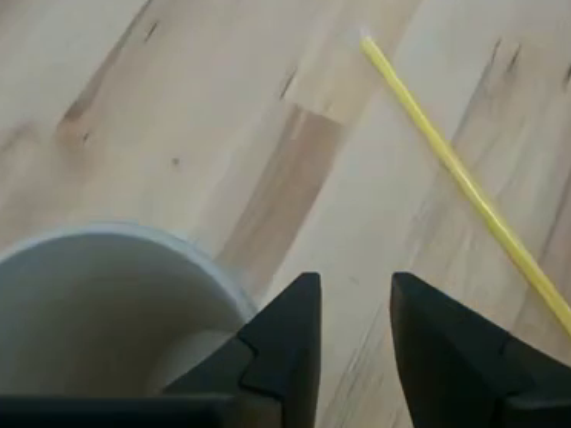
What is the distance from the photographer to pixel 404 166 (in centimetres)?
22.5

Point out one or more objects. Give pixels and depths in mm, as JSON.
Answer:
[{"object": "straw", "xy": [485, 207], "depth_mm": 213}]

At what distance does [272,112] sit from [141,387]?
0.443 ft

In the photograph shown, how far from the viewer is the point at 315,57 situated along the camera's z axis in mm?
248

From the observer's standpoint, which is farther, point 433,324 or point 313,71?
point 313,71

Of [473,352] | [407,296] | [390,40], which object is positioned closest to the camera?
[473,352]

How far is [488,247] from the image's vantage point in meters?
0.210

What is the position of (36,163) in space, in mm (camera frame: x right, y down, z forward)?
(-119, -24, 245)

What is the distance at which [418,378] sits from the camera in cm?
8.6

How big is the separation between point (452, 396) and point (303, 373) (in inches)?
0.86

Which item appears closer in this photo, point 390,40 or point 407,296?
point 407,296

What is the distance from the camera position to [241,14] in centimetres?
26.1

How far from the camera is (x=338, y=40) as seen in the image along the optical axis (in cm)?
25.0

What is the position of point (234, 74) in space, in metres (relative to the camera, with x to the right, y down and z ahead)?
(-0.025, -0.070, 0.250)

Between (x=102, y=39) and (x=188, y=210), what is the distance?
0.110 metres

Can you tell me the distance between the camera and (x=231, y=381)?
61mm

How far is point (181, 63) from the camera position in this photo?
255 mm

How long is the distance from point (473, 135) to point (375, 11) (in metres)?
0.084
